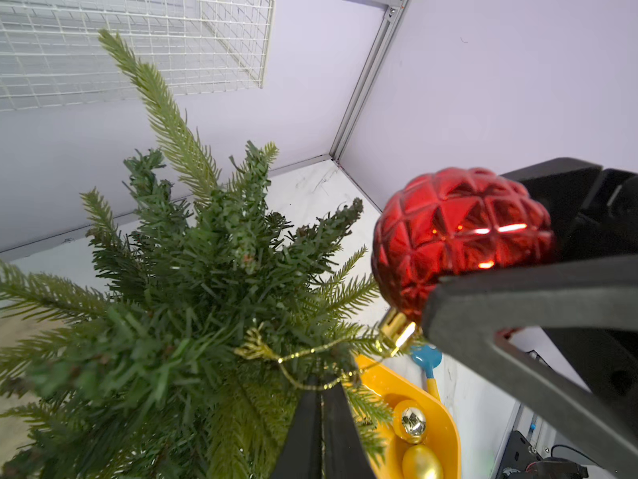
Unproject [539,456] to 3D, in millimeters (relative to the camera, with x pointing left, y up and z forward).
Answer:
(-417, -383, 496)

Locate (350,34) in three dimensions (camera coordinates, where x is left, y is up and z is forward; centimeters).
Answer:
(-6.7, 40.7, 56.2)

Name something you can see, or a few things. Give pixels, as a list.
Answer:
- red ball (461, 236)

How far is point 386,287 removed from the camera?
90mm

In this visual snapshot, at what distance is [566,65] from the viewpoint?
434mm

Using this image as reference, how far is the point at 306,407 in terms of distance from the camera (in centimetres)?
7.7

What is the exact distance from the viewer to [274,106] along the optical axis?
22.43 inches

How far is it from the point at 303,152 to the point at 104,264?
62.2 cm

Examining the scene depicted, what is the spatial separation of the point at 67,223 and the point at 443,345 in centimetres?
60.4

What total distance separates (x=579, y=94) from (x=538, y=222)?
56.5 centimetres

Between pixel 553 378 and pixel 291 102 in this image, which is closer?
pixel 553 378

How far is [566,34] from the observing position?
16.62 inches

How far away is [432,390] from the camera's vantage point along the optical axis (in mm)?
491

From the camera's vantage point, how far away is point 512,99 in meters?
0.501

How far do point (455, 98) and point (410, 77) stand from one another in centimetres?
12.1

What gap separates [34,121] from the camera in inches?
13.49

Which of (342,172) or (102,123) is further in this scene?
(342,172)

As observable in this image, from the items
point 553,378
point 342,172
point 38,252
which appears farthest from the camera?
point 342,172
